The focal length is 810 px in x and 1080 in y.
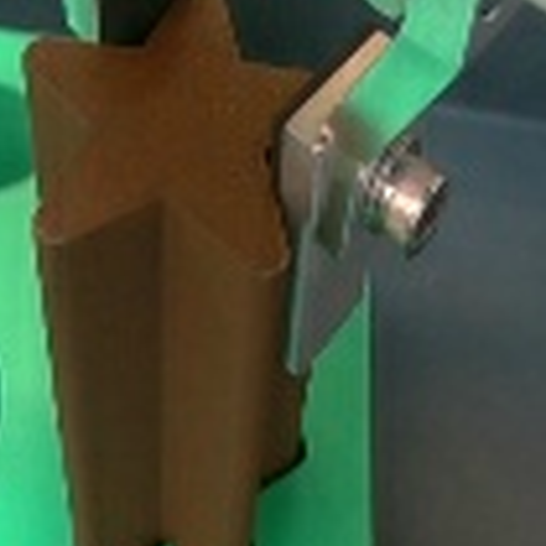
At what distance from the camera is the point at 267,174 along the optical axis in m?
0.124

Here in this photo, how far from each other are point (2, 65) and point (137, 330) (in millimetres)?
140

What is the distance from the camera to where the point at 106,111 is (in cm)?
13.2

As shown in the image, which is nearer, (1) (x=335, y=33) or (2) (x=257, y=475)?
(2) (x=257, y=475)

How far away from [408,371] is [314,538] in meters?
0.102

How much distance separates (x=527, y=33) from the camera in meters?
0.326

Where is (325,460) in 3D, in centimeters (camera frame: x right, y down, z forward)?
(1.2, 3.2, 18.4)

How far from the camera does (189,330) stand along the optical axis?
5.08 inches

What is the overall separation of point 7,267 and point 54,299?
0.089 meters

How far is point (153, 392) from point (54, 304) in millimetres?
25

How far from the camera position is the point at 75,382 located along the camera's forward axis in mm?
131

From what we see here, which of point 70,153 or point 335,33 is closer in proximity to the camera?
point 70,153

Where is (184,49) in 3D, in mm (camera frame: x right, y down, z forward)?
(-15, -28, 141)

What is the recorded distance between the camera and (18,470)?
173mm

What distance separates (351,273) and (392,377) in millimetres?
143

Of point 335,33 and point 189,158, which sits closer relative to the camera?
point 189,158

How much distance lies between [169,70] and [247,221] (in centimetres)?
3.1

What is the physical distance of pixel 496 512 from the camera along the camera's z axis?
0.244 meters

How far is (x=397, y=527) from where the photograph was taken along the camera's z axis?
0.776ft

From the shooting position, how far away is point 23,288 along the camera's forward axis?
0.659ft

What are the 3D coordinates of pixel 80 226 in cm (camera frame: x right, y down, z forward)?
(-2.8, -0.5, 11.8)
